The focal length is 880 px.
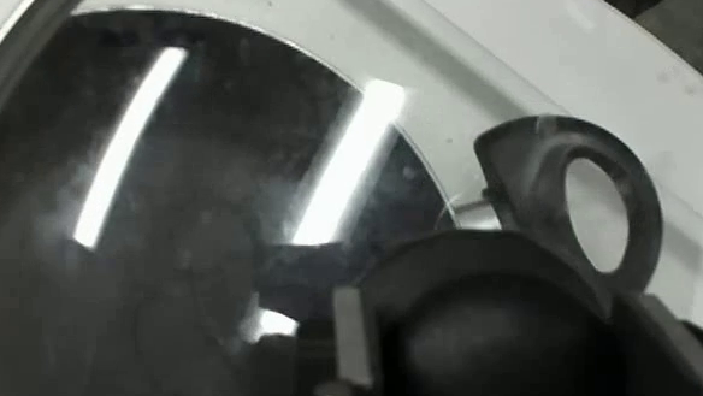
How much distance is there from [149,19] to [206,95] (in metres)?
0.023

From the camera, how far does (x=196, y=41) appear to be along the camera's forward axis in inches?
8.74

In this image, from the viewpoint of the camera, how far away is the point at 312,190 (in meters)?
0.220

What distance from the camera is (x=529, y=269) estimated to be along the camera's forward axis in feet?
0.584

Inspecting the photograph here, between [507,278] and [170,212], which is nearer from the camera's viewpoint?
[507,278]

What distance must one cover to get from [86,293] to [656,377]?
135 mm

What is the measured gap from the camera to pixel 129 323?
215 millimetres

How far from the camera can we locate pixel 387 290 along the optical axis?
0.587 ft

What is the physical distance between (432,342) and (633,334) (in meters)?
0.036

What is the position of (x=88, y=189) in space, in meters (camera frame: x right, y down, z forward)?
(-0.065, -0.002, 0.216)

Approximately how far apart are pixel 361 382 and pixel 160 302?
0.324 feet

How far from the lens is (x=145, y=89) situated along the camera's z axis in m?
0.219

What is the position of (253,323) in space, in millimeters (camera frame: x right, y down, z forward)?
(-24, 31, 215)

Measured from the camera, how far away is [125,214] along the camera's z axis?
21.6cm

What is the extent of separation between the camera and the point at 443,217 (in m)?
0.223

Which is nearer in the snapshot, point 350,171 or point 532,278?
point 532,278

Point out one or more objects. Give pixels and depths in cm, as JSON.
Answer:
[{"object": "knob", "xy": [509, 365], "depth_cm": 16.2}]
